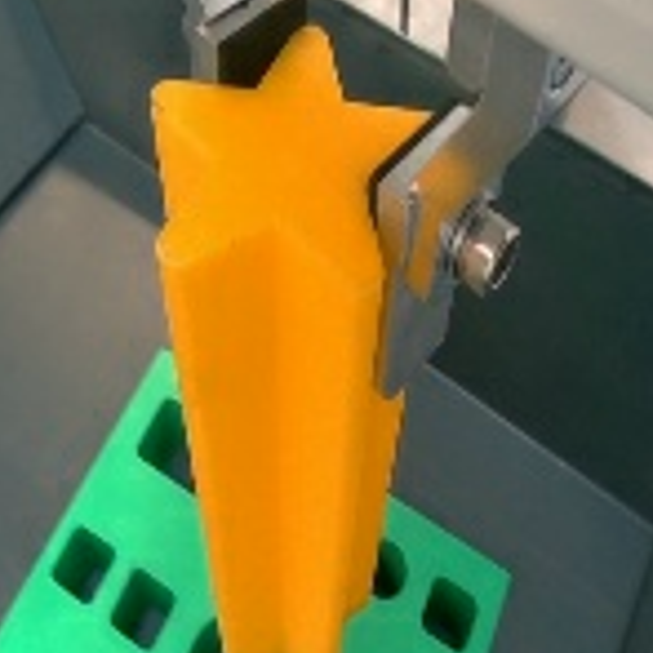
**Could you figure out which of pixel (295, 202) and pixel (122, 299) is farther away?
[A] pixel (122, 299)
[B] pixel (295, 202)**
A

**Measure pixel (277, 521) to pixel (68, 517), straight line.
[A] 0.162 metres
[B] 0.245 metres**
B

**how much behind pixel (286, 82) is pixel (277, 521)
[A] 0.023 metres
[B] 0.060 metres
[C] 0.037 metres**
A

